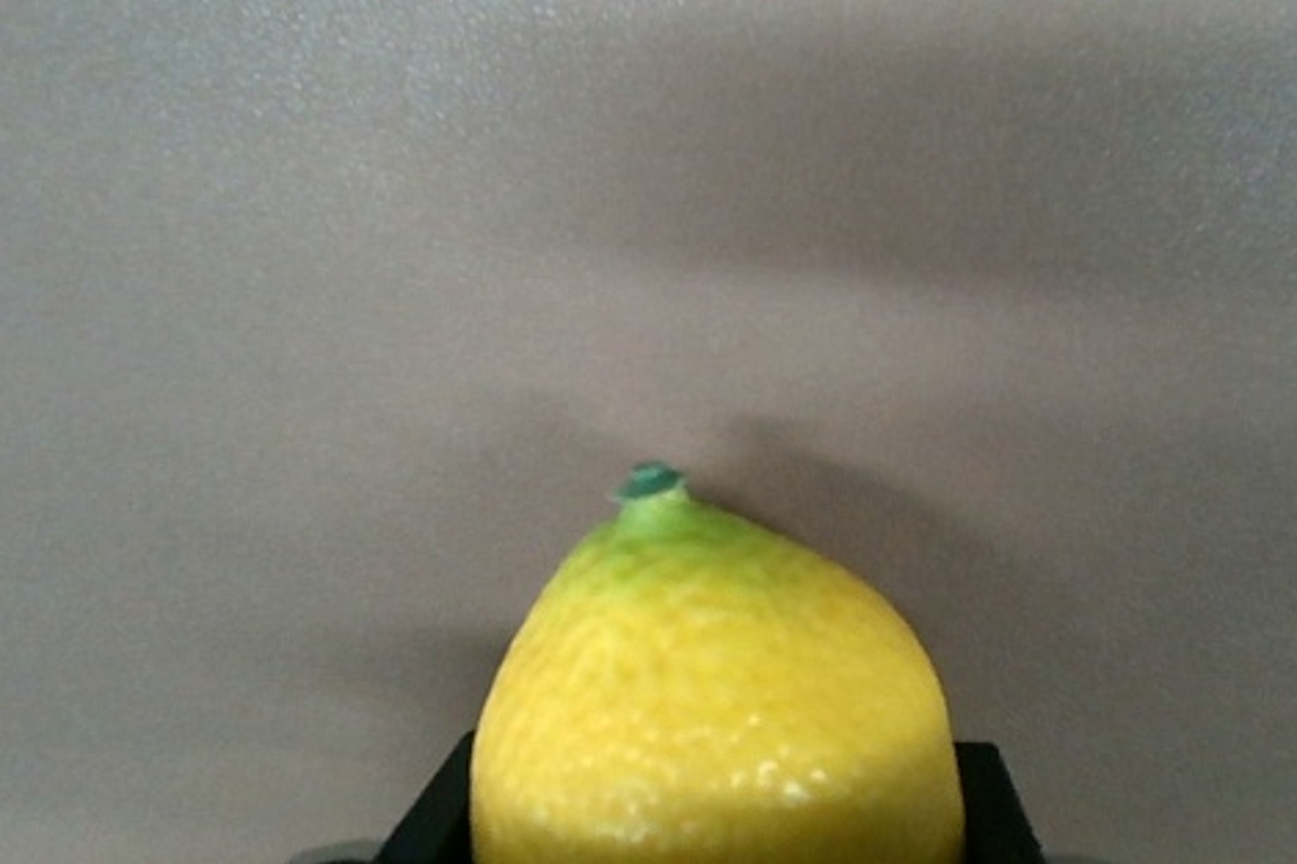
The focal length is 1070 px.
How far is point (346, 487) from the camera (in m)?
0.158
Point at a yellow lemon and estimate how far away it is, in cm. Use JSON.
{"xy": [718, 793], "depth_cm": 10.8}
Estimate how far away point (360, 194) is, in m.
0.145
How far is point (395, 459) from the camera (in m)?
0.156
